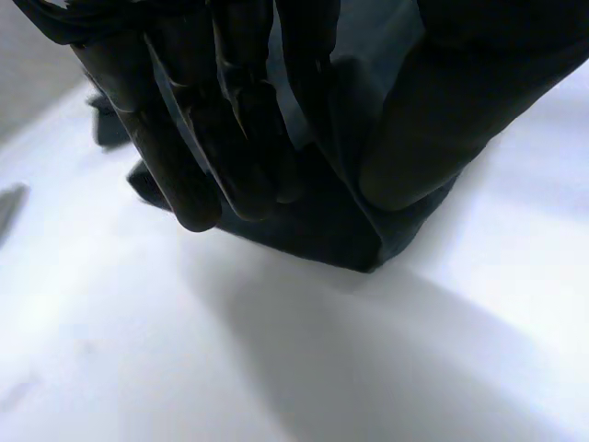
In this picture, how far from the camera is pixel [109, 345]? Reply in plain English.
Its depth is about 21.8 cm.
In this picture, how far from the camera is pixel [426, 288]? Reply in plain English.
Its depth is about 19.0 cm.
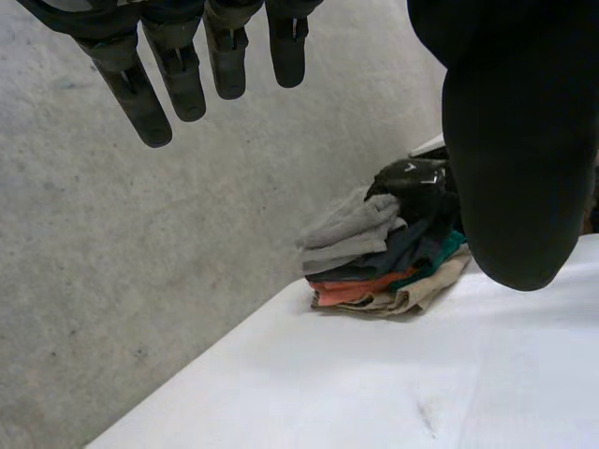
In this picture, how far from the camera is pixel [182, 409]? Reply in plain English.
Its depth is about 55.8 cm.
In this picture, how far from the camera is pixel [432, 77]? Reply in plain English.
Its depth is about 219.1 cm.
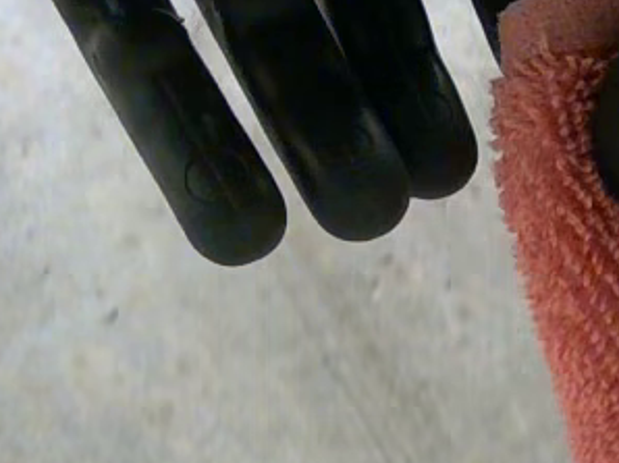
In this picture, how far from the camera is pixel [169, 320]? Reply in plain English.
Its depth is about 65.6 cm.
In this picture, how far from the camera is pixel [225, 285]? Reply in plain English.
Its depth is about 67.0 cm.
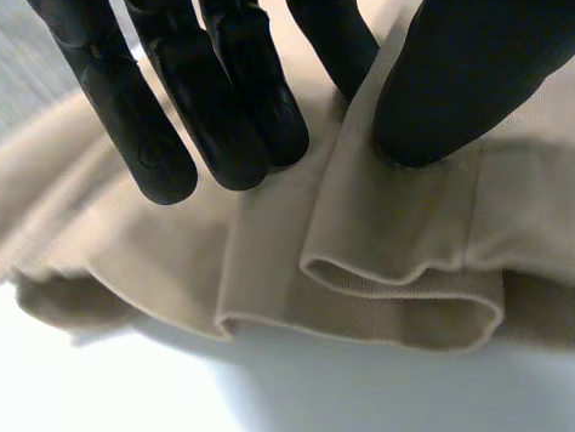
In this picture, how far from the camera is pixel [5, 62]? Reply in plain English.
Its depth is about 61.1 cm.
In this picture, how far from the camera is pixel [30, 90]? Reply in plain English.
Its depth is about 63.6 cm.
